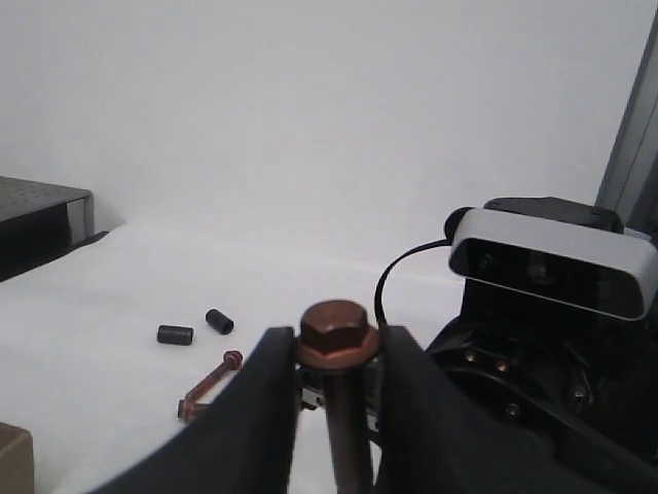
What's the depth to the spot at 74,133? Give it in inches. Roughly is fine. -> ~34 inches
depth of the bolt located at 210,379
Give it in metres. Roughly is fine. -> ~0.47 metres
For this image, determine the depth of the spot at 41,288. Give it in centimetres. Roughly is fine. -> ~62 centimetres
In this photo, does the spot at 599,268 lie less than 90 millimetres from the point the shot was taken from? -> no
